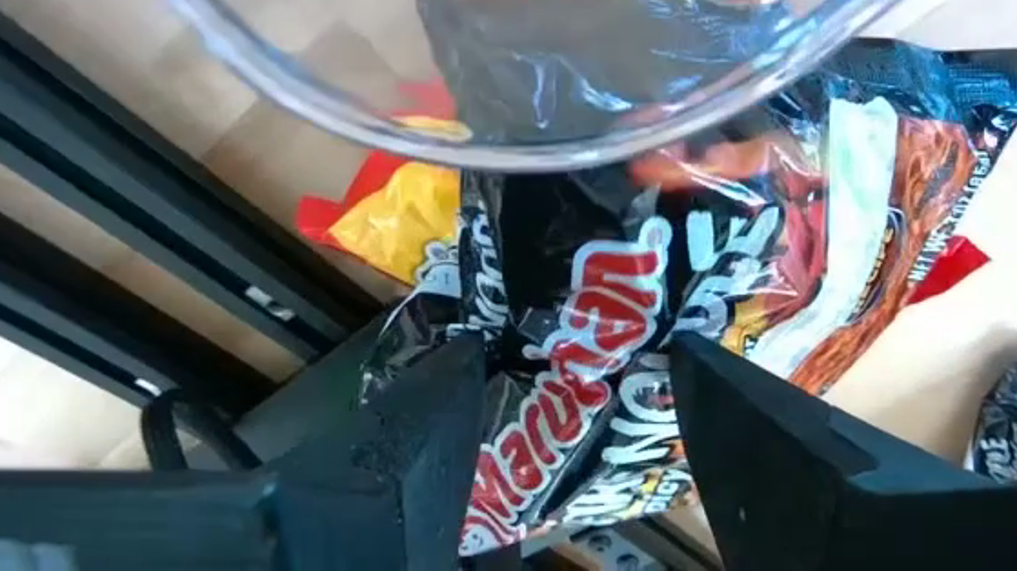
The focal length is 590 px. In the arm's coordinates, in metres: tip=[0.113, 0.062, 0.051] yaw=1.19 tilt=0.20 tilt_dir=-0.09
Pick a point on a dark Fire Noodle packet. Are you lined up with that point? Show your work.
Dark Fire Noodle packet: at (643, 335)
Spot straight below the gripper: (576, 351)
Offset right in the image ≈ 0.010 m
Offset up in the image ≈ 0.007 m
Image right, in the arm's axes = (cos(yaw), sin(yaw)) = (cos(1.19), sin(1.19)) = (0.372, 0.928)
Image up, in the arm's axes = (-sin(yaw), cos(yaw)) = (-0.928, 0.372)
Move = offset right * image right + offset up * image up = 0.010 * (0.372, 0.928) + 0.007 * (-0.928, 0.372) = (-0.003, 0.012) m
Target = tip + move = (0.113, 0.062) + (-0.003, 0.012) = (0.110, 0.074) m
Length of the move = sqrt((-0.003)^2 + 0.012^2) = 0.012 m
Lined up (within 0.02 m)? 0.012 < 0.02, so yes
